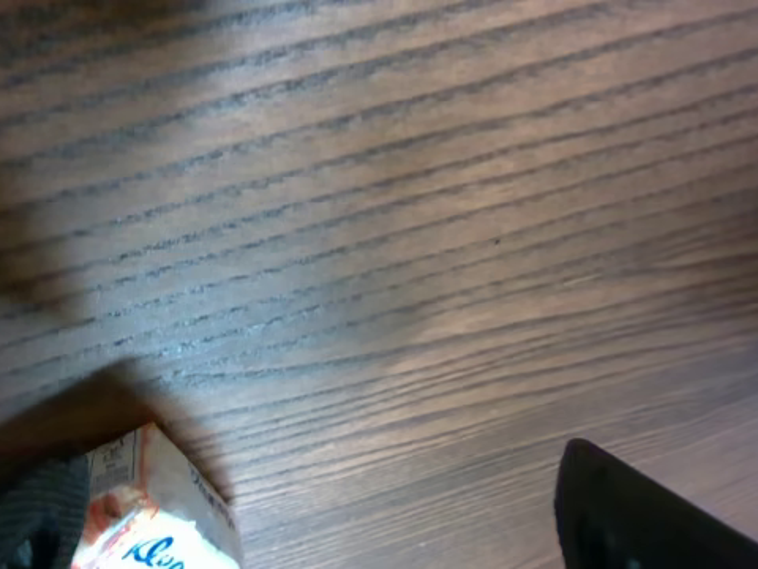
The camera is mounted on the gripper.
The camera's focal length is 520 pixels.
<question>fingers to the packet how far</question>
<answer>42 mm</answer>
